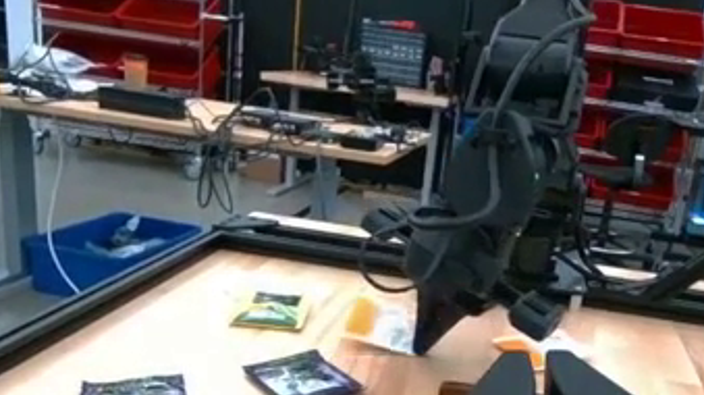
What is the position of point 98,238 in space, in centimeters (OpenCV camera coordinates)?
(-102.4, 17.9, 301.1)

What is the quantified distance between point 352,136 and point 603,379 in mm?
2084

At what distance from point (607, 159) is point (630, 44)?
0.732m

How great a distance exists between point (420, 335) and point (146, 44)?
4395 mm

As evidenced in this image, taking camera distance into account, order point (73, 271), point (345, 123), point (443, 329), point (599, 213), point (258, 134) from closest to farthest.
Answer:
point (443, 329), point (258, 134), point (345, 123), point (73, 271), point (599, 213)

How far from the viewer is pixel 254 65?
4.932 m

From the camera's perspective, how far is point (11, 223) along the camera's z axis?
288.6 cm

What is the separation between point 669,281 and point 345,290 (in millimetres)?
358

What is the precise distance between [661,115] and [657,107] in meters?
0.250

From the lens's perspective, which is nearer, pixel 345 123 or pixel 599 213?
pixel 345 123

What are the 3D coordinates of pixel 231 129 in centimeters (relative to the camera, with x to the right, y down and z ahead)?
(-34.8, -19.7, 216.0)

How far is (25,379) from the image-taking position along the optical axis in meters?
0.501

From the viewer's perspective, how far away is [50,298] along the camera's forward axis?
2.723 meters

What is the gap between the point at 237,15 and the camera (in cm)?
467.7

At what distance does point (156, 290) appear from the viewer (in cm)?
68.0

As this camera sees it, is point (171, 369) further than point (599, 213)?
No

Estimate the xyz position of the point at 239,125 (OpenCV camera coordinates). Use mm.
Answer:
(-334, -217, 2229)

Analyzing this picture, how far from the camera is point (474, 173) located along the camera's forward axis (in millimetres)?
446

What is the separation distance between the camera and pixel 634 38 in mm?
3874

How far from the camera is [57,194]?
12.341 feet

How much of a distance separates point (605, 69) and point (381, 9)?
5.141ft

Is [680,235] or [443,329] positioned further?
[680,235]

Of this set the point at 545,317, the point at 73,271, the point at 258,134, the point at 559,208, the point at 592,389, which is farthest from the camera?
the point at 73,271
